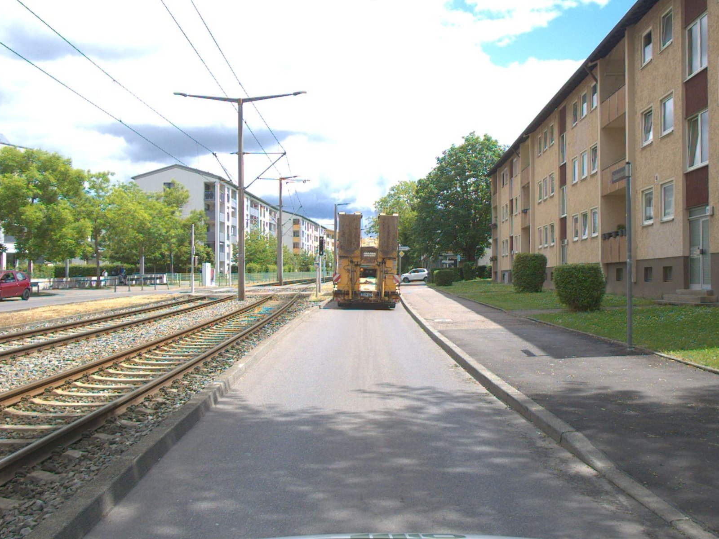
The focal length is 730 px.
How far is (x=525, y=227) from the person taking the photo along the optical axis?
49.6m

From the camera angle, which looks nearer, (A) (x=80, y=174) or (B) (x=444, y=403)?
(B) (x=444, y=403)

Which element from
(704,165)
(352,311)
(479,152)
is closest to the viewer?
(704,165)

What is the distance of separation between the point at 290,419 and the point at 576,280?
1437cm

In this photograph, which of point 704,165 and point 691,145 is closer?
point 704,165

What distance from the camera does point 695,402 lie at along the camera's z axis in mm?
7322

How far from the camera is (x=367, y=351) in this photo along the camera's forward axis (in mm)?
13337

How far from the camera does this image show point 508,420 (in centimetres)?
722

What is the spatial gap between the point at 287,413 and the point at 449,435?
1829 millimetres

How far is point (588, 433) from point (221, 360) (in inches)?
301

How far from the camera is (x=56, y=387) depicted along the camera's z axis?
9.89 metres

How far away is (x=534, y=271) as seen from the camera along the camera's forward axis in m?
33.3

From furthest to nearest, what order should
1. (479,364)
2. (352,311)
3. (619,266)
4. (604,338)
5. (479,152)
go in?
(479,152)
(619,266)
(352,311)
(604,338)
(479,364)

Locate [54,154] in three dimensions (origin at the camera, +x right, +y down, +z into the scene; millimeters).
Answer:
(-16901, -6054, 40423)

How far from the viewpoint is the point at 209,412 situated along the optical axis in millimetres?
7402

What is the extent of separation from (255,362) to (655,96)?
19823mm

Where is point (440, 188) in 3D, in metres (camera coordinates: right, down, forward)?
(8.03, -7.70, 72.09)

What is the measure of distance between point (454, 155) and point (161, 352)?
5857cm

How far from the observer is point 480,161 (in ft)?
221

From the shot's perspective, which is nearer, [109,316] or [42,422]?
[42,422]

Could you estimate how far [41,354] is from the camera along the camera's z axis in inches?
539

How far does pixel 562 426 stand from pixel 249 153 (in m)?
31.8

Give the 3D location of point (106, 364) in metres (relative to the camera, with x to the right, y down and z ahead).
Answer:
(-4.12, 1.46, 11.88)
